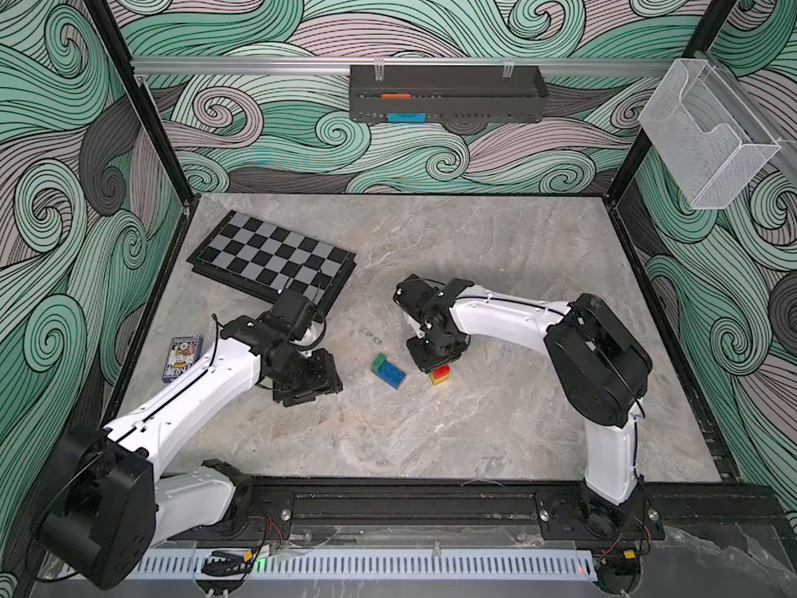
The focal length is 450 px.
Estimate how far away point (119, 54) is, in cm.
93.3
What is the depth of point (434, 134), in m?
1.142
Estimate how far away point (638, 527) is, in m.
0.735
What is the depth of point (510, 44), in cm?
95.4
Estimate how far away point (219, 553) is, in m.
0.726
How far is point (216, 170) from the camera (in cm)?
121.9
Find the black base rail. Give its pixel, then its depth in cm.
(294, 512), 75.6 cm
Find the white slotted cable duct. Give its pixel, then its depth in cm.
(528, 564), 71.1 cm
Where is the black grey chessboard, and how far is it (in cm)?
(281, 266), 103.5 cm
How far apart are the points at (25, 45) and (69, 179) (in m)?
0.224
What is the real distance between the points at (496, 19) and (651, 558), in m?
0.987
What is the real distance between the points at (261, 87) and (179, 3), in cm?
22.5
